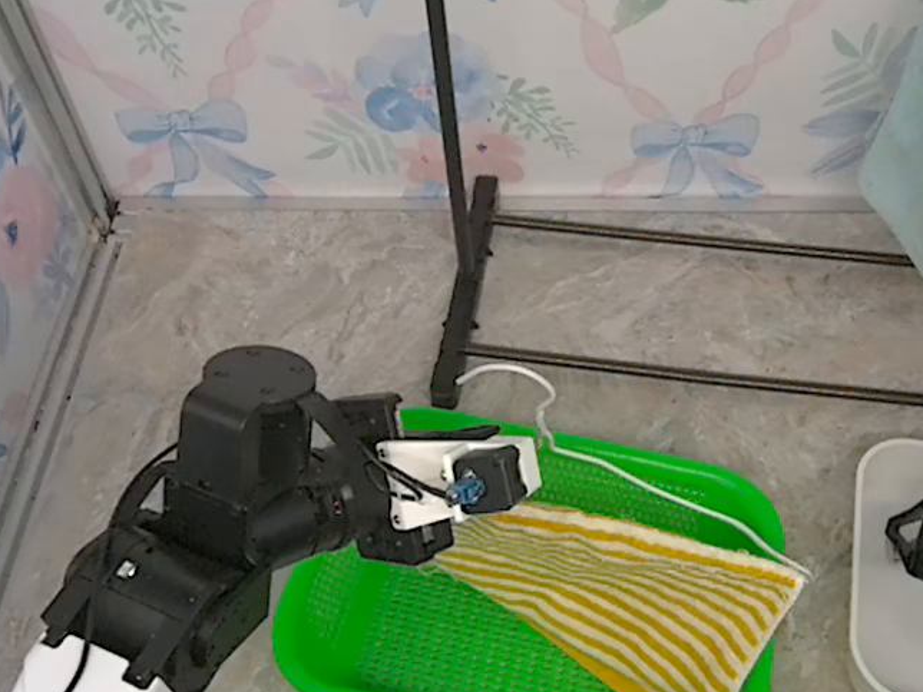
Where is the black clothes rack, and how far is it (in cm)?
(460, 237), 110.4 cm
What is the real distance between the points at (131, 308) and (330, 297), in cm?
21.3
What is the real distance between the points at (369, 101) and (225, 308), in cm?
27.3
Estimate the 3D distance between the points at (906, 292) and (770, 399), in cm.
21.8
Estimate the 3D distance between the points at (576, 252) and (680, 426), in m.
0.250
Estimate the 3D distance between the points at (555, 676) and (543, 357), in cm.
32.8
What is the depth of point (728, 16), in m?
1.083
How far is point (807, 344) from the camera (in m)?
1.123
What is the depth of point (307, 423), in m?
0.555
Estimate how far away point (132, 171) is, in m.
1.239
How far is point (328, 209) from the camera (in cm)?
123.3
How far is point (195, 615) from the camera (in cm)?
49.6
